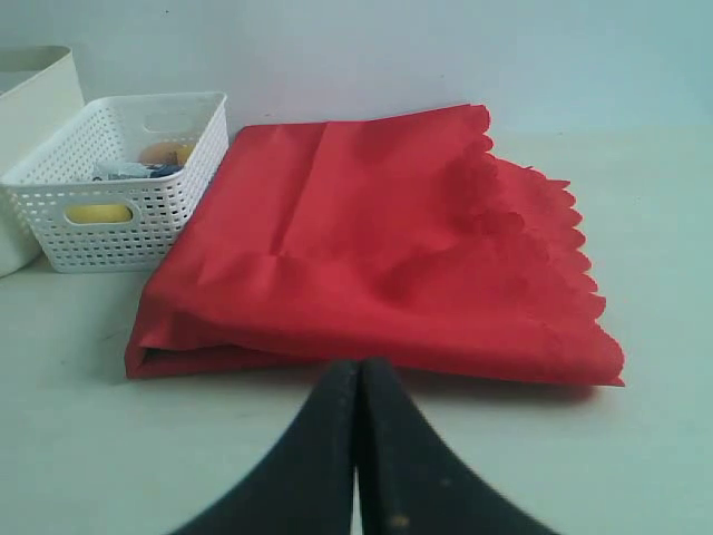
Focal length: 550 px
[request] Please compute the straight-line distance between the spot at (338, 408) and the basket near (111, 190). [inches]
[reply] 15.4 inches
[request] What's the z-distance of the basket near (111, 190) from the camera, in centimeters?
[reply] 42.9 centimeters
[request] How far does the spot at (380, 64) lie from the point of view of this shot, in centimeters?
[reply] 63.3 centimeters
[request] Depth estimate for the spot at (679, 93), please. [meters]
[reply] 0.649 meters
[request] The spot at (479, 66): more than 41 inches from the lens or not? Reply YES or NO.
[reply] NO
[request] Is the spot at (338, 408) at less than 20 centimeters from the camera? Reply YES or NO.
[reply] YES
